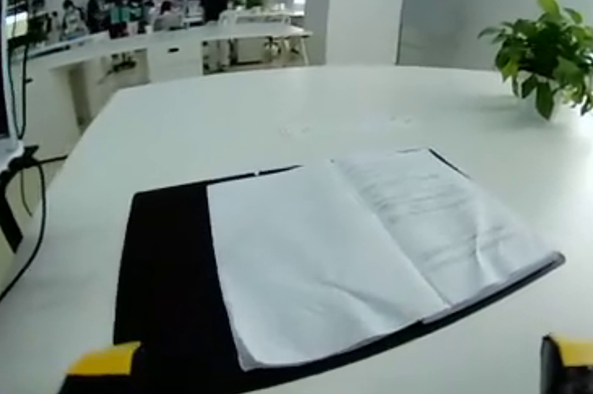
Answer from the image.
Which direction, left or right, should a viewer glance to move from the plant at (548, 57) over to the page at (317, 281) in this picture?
left
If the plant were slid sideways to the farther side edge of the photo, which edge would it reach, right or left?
left
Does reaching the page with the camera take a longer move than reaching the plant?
no
